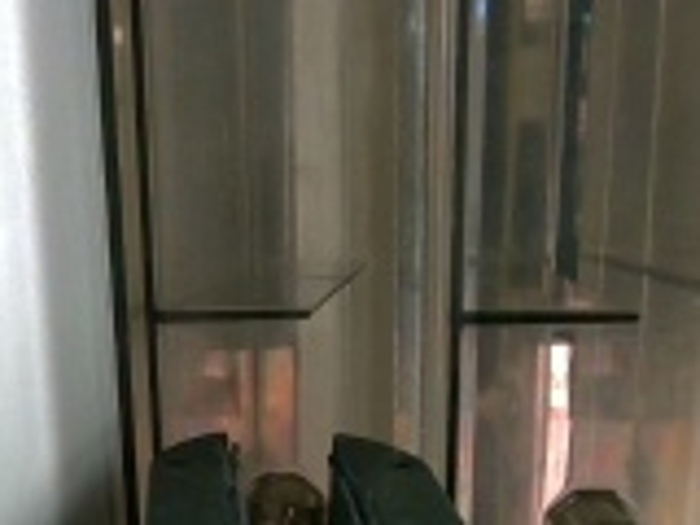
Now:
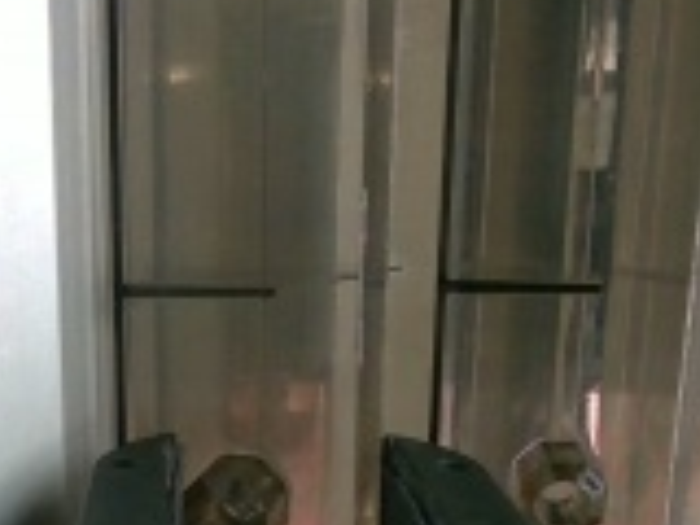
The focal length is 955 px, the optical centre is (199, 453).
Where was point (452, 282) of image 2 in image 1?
[470, 313]
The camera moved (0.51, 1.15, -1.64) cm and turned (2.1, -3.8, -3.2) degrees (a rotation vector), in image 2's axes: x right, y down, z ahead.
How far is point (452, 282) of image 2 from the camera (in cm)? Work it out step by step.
In image 1: (470, 313)
Lens distortion: small
With the camera's turn undone = (470, 313) rotated by (-2.1, 3.8, 3.2) degrees = (545, 363)
Shift in x = 545 − 452 = 93 px
Pixels from centre = 545 − 199 = 346 px
Depth = (focal length × move right − pixels from centre × move ahead) ÷ shift = (955 × 0.51 − 346 × (-1.64)) ÷ 93 = (487.05 − (-567.44)) ÷ 93 = 1054.49 ÷ 93 = 11.3 cm
